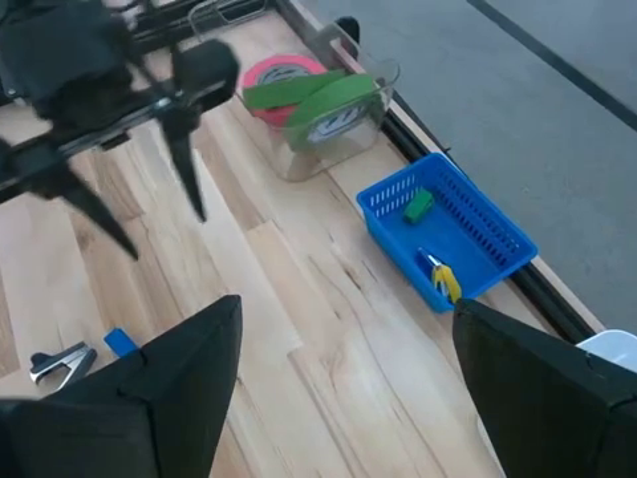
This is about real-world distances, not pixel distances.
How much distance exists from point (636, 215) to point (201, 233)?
1.61 m

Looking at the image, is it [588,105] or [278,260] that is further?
[588,105]

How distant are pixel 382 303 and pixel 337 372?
0.09m

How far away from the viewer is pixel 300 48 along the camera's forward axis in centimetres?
65.8

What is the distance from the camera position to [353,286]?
46.4cm

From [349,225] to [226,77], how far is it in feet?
0.85

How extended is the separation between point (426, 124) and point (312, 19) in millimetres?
1200

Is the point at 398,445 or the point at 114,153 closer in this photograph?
the point at 398,445

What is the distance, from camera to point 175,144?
0.910ft

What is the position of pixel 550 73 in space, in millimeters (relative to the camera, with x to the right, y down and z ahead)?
(1009, -721, 1895)

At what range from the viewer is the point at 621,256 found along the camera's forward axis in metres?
1.44

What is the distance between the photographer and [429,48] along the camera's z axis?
78.39 inches

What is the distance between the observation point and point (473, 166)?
5.395 feet

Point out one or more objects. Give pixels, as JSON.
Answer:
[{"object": "clear container", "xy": [341, 133]}]

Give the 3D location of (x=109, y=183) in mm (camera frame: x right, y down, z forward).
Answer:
(-265, -70, 539)

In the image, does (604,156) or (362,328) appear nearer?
(362,328)

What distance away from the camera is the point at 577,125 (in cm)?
174.0

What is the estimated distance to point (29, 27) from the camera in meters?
0.20
